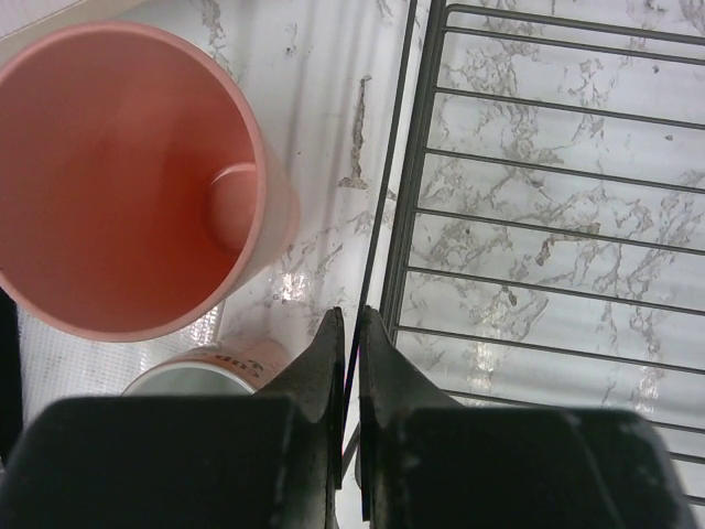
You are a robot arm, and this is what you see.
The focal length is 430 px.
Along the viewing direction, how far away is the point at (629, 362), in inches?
9.5 in, roughly.

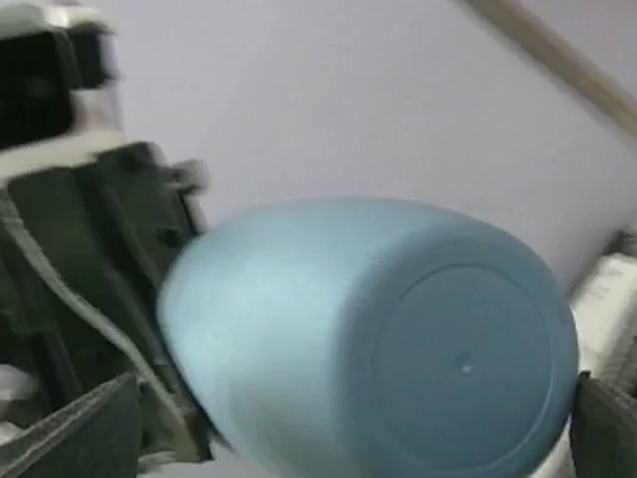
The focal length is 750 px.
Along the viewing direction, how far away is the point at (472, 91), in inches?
29.0 in, roughly.

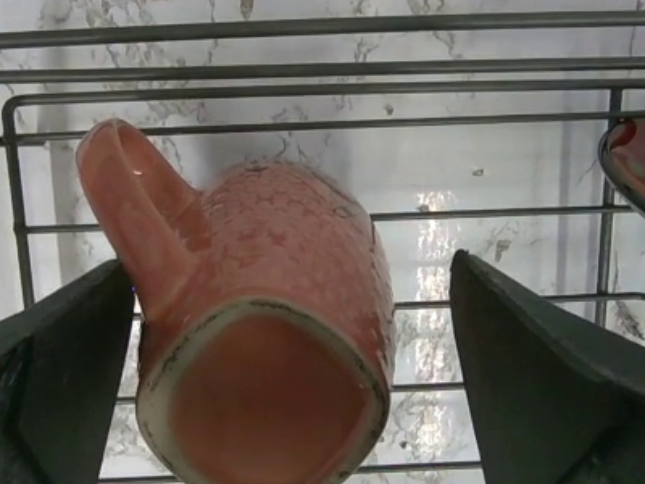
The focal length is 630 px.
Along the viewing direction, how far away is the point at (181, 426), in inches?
4.7 in, roughly.

